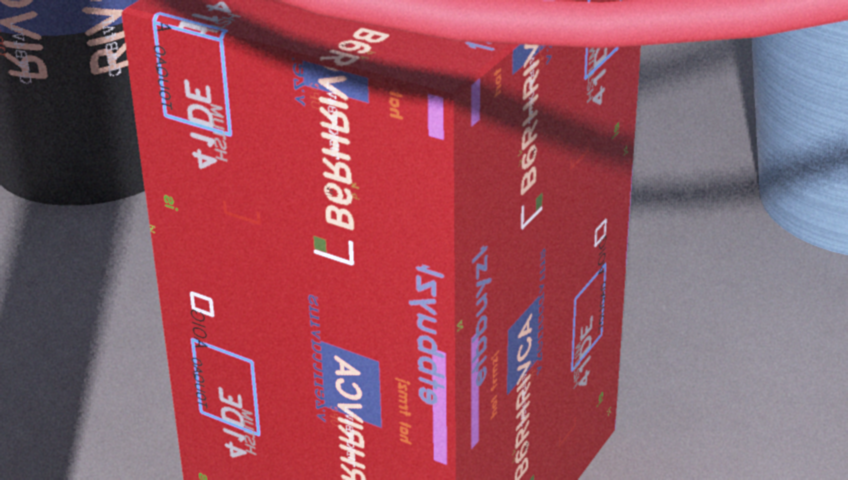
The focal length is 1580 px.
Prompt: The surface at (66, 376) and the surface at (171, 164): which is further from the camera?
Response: From the camera's viewpoint, the farther of the surface at (66, 376) and the surface at (171, 164) is the surface at (66, 376).

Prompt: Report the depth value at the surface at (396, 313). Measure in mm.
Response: From the look of it, the surface at (396, 313) is 282 mm from the camera.

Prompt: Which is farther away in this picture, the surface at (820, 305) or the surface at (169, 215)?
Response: Between the surface at (820, 305) and the surface at (169, 215), the more distant from the lens is the surface at (820, 305).

